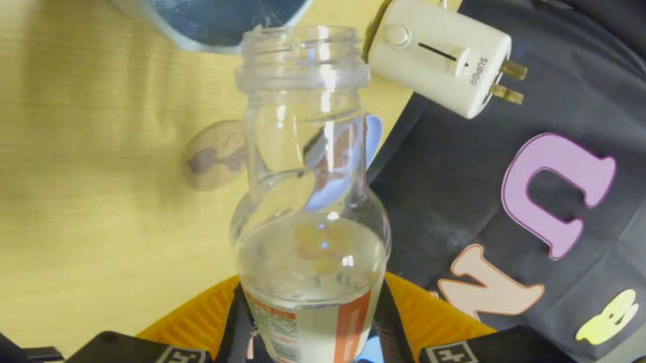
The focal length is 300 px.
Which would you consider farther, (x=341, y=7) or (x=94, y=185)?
(x=341, y=7)

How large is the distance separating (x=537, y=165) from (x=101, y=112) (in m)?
0.874

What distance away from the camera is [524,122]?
65.9cm

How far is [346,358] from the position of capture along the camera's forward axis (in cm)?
12.9

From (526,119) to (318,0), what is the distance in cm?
68.4

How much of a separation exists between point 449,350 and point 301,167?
81mm

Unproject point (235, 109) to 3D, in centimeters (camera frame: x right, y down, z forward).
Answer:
(-8.8, -8.3, 28.5)

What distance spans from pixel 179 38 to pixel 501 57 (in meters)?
0.347

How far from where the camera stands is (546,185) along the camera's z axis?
24.93 inches

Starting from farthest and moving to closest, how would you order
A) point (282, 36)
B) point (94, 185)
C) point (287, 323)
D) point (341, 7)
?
point (341, 7), point (94, 185), point (287, 323), point (282, 36)

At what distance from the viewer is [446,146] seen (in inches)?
30.47

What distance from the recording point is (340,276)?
0.098 meters

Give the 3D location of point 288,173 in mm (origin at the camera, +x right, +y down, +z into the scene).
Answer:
(-11, -3, 92)

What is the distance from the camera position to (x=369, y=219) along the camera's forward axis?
10.4 cm

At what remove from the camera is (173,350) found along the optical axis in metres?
0.070

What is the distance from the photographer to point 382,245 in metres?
0.108

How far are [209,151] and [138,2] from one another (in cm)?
23.6

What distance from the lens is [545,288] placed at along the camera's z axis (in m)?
0.615

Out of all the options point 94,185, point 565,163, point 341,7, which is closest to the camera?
point 94,185

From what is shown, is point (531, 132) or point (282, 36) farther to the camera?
point (531, 132)

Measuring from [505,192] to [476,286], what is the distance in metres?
0.313

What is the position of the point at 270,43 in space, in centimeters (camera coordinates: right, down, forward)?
(-1.5, -4.4, 7.5)

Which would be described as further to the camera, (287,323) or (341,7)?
(341,7)
